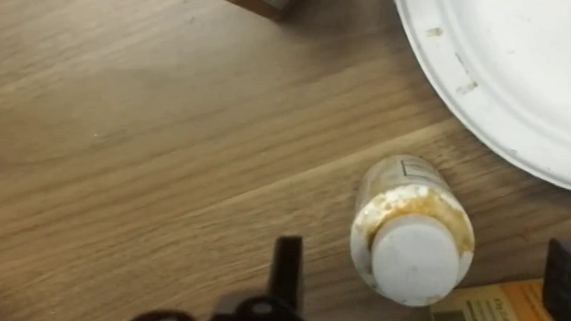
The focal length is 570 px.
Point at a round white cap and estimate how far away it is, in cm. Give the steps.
Pixel: (414, 250)
Edge pixels: (415, 214), (415, 305)
Span in the image = 305 - 214 = 91 px
True span ≈ 2.8 cm
Distance = focal length · true span / span in the image = 570 · 2.8 / 91 = 17.5 cm
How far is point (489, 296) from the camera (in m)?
0.252
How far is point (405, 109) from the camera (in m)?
0.256
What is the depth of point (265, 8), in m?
0.221
